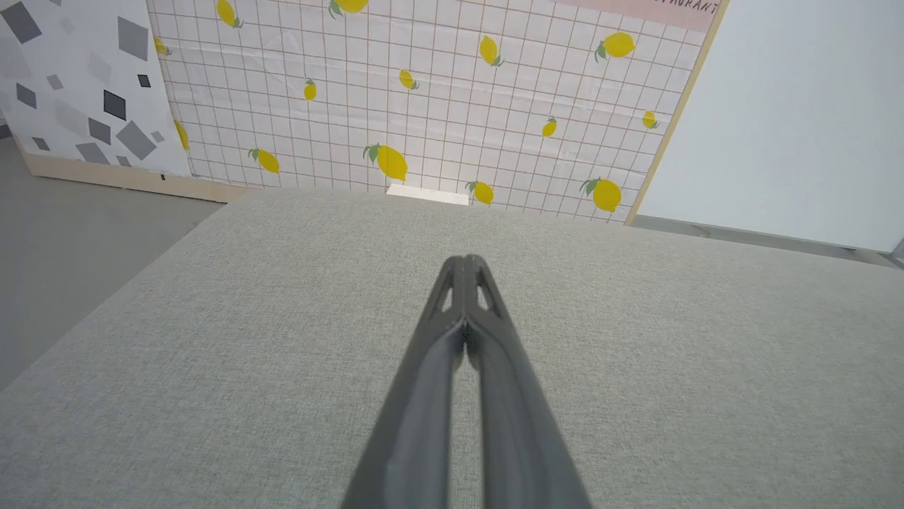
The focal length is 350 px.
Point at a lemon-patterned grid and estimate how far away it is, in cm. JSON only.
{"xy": [438, 94], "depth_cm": 84.5}
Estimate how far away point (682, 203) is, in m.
1.144
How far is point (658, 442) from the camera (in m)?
0.204
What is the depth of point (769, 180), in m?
1.080
